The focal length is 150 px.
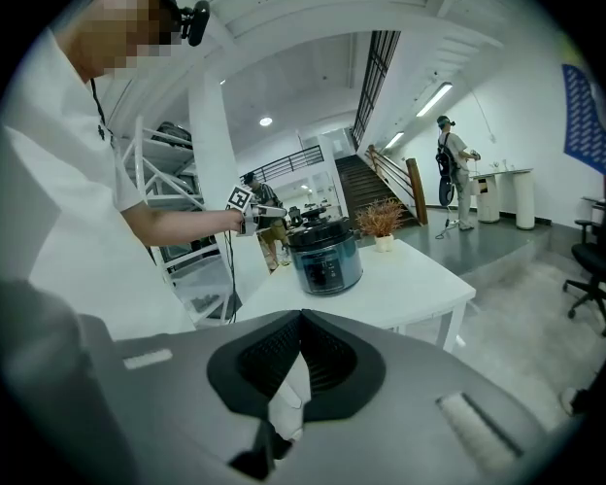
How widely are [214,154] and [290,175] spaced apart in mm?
5988

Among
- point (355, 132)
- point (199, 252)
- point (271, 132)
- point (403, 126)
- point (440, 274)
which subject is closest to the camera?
point (440, 274)

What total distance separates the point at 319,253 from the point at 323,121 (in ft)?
25.61

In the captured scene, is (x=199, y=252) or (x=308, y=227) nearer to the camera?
(x=308, y=227)

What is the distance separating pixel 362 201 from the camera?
140.08 inches

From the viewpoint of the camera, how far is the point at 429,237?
1784 mm

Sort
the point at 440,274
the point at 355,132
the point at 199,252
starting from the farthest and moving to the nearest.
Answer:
the point at 355,132
the point at 199,252
the point at 440,274

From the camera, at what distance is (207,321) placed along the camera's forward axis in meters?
1.46

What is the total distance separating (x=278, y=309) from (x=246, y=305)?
17.1cm

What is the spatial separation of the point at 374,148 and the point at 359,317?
5051 millimetres

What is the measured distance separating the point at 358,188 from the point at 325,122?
14.442ft

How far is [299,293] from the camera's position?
0.57 meters

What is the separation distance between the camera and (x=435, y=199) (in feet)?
10.31

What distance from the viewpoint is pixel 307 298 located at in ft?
1.69

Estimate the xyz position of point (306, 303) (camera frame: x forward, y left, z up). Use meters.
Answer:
(0.488, -0.011, -0.212)

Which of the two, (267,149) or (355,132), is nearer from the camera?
(355,132)

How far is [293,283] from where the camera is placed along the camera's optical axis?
25.92 inches

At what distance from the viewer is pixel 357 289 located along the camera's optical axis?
0.48 meters

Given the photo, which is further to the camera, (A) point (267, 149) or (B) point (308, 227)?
(A) point (267, 149)

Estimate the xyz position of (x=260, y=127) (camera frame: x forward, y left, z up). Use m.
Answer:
(5.244, 1.842, 4.944)

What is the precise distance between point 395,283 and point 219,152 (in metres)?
1.39

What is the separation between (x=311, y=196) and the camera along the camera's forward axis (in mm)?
6664

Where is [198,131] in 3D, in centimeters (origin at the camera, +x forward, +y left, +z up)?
(84.4, 82.9, 87.0)
